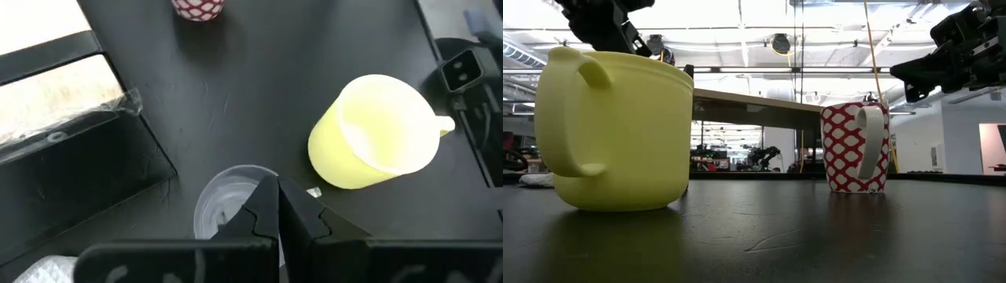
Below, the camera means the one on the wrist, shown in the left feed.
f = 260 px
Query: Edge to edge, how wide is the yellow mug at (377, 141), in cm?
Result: 8.0
